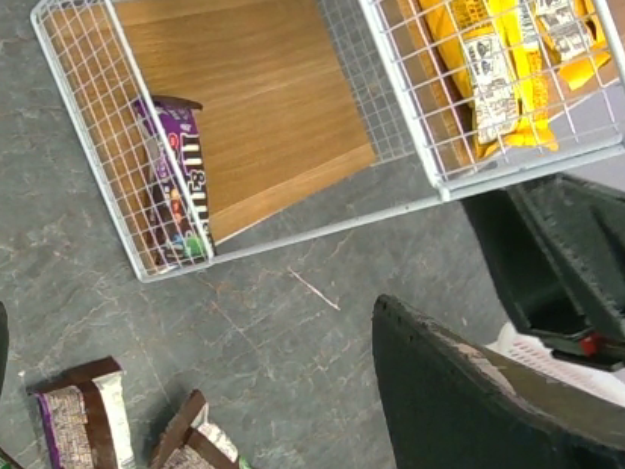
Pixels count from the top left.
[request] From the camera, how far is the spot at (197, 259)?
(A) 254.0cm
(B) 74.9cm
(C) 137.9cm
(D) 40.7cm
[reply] D
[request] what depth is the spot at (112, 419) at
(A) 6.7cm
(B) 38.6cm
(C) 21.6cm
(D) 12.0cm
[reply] B
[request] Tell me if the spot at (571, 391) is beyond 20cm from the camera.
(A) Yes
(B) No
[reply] B
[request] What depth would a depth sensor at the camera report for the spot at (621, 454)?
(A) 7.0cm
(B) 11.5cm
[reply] A
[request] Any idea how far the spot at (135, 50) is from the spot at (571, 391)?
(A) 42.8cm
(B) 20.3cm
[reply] A
